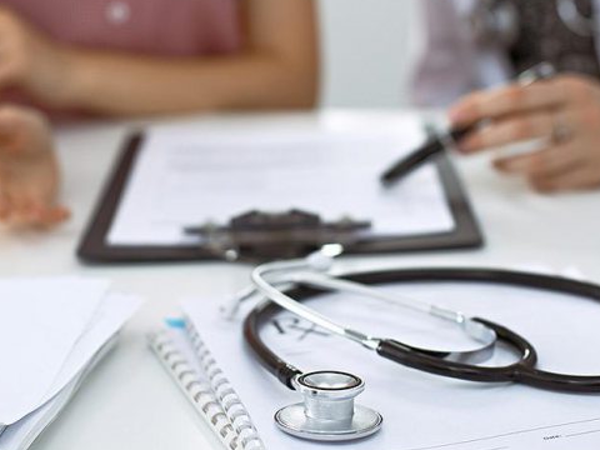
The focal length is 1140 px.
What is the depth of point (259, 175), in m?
0.95
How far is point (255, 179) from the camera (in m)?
0.81
